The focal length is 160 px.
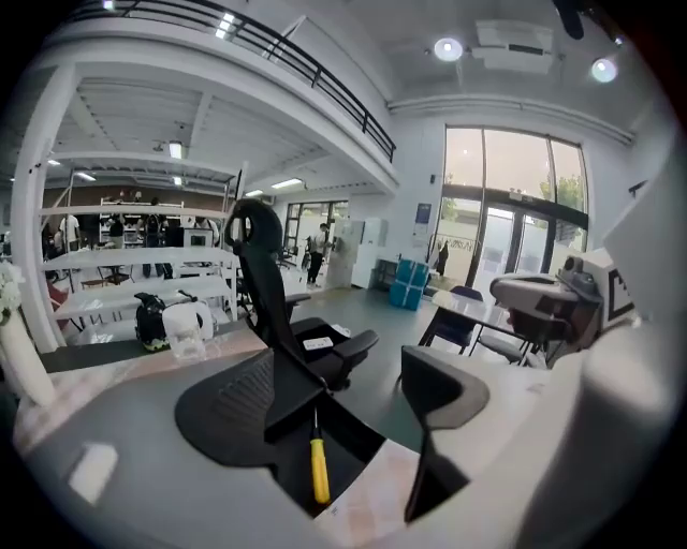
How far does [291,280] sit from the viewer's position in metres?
4.30

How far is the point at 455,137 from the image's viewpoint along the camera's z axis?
2.83 metres

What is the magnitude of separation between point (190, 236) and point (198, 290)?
97.3 cm

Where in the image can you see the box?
[354,440]

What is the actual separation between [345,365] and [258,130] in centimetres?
321.7

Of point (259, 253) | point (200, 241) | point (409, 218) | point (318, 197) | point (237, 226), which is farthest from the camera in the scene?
point (318, 197)

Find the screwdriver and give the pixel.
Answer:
(319, 469)

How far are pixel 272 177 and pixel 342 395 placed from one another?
4661 mm

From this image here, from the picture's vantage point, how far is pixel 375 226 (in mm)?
3772

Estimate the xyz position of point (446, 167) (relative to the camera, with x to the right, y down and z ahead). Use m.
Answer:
(2.595, -2.509, 3.104)

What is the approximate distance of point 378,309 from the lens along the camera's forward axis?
2834mm

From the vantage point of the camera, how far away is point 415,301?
2.85 metres

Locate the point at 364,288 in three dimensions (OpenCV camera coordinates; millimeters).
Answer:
(632, 450, 3961)

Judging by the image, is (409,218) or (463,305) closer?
(463,305)

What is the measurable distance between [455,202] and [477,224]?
0.71 metres

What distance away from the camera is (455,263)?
3.25 meters

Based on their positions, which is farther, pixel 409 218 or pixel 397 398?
pixel 409 218

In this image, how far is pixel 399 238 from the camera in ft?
12.53

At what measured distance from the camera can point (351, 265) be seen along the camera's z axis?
4091 millimetres
